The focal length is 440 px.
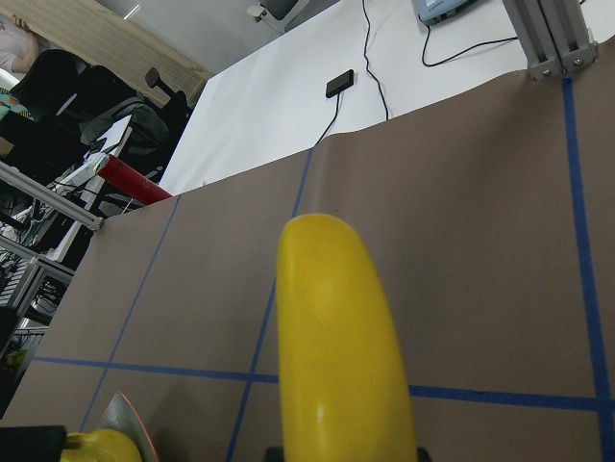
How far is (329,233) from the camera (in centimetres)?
18.4

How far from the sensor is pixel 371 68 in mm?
990

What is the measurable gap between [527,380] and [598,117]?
0.28m

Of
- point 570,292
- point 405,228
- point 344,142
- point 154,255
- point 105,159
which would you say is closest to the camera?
point 570,292

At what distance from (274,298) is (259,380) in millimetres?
117

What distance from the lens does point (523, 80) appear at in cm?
54.9

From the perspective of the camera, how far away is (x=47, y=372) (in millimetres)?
1007

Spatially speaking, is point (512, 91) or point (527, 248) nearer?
point (527, 248)

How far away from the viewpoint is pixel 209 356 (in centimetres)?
66.5

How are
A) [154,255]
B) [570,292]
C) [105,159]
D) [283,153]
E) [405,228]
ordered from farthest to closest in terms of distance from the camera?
[105,159] > [283,153] > [154,255] > [405,228] > [570,292]

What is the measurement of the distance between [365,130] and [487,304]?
1.193 feet

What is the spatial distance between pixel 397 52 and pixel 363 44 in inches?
5.45

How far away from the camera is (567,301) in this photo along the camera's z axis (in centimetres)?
39.1

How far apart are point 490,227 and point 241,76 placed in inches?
46.77

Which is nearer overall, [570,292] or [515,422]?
[515,422]

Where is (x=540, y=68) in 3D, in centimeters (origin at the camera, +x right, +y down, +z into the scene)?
(27.1, -18.7, 51.5)

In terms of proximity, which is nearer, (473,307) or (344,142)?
(473,307)

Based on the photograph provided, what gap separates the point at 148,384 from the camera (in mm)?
730

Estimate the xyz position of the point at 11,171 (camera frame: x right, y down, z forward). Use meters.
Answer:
(-0.739, -0.144, 1.100)

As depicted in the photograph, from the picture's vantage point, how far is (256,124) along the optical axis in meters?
1.22

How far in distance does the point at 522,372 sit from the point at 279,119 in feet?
2.95

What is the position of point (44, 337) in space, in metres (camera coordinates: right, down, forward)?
(-0.664, 0.272, 1.117)

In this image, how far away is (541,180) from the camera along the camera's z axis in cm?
46.6
